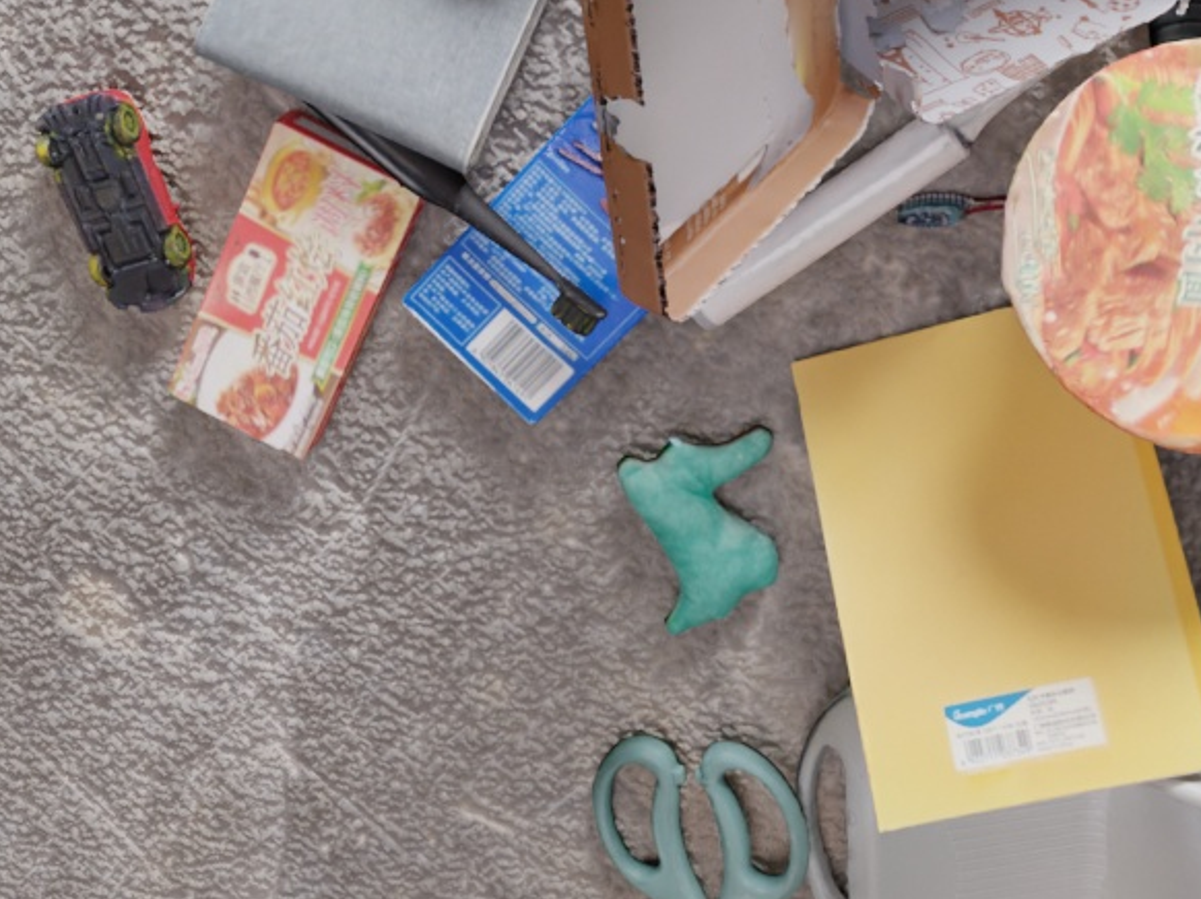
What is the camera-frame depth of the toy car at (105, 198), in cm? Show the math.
Edges: (70, 96), (164, 308)
True size across the view ~ 10.8 cm
Size in the image = sqrt((164 - 70)**2 + (308 - 96)**2) = 232 px
Focal length ~ 1890 px
Depth = focal length * true size / size in the image = 1890 * 10.8 / 232 = 88.0 cm
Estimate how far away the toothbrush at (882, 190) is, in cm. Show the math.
Edges: (693, 319), (1029, 83)
True size across the view ~ 17.4 cm
Size in the image = sqrt((1029 - 693)**2 + (319 - 83)**2) = 411 px
Depth = focal length * true size / size in the image = 1890 * 17.4 / 411 = 80.0 cm
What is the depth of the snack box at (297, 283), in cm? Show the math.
Edges: (354, 150), (233, 428)
True size across the view ~ 14.1 cm
Size in the image = sqrt((354 - 233)**2 + (428 - 150)**2) = 303 px
Depth = focal length * true size / size in the image = 1890 * 14.1 / 303 = 88.0 cm
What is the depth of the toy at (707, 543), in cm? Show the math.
Edges: (679, 436), (679, 634)
True size across the view ~ 9.1 cm
Size in the image = 634 - 436 = 198 px
Depth = focal length * true size / size in the image = 1890 * 9.1 / 198 = 86.9 cm
